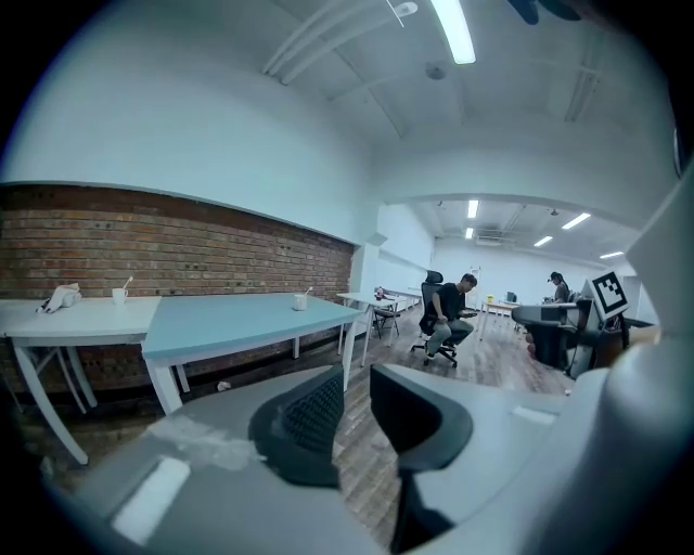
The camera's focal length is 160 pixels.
> Using depth, how far is the point at x=331, y=214 from the point at x=427, y=279? Tell me briefly.
About 4.8 ft, straight-line.
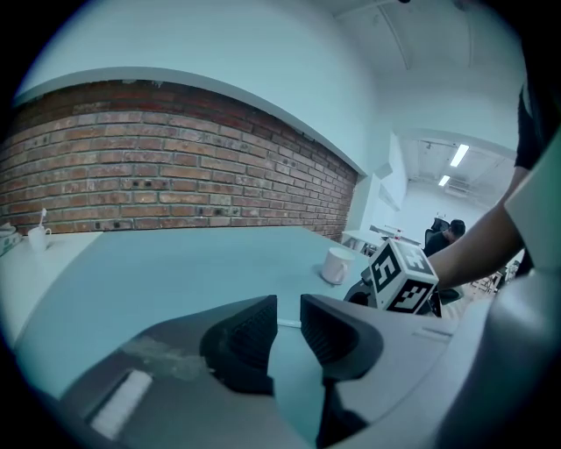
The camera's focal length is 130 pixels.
> Using depth, how far is the point at x=210, y=239 from the point at x=387, y=176? Tell me briefly.
About 8.4 ft, straight-line.
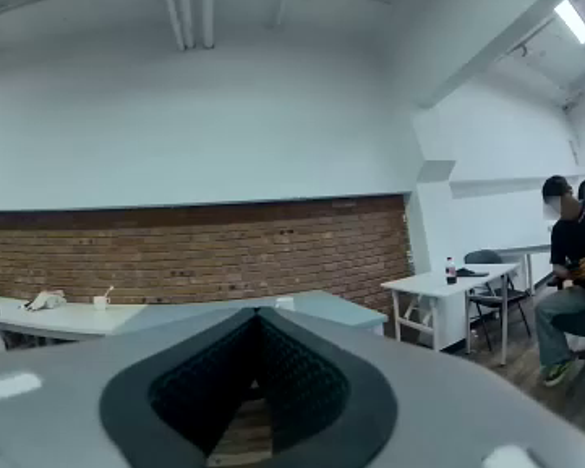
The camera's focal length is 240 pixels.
> Using depth, how far is the point at x=316, y=199 from the point at x=347, y=119? Tell me briefly.
About 2.3 ft, straight-line.
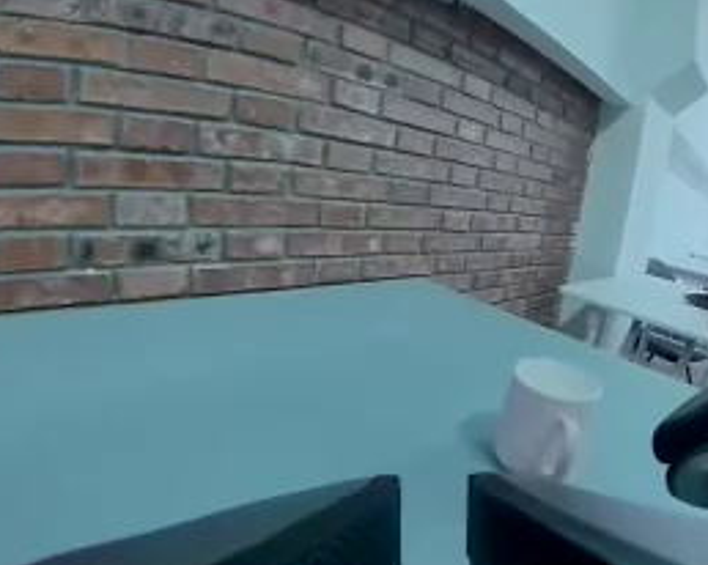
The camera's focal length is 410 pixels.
> Using depth, how far is the point at x=607, y=201 from the point at x=687, y=415? Tell me briefly.
About 4.7 ft, straight-line.
